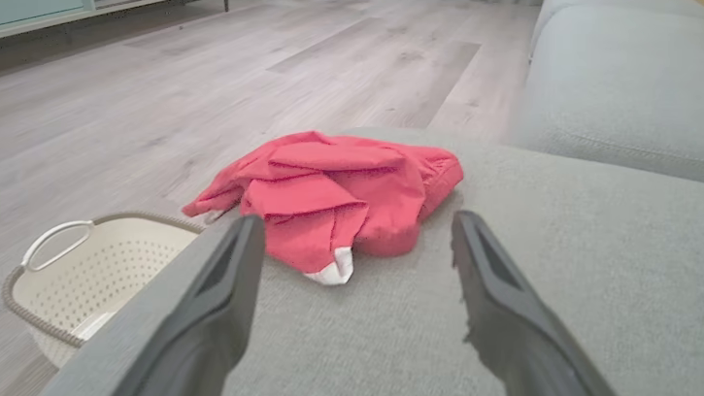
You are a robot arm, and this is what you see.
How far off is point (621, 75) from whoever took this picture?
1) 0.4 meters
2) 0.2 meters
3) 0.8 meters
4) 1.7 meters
3
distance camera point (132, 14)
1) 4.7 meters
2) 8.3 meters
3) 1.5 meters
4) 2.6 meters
4
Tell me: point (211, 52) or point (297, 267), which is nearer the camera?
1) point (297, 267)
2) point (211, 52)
1
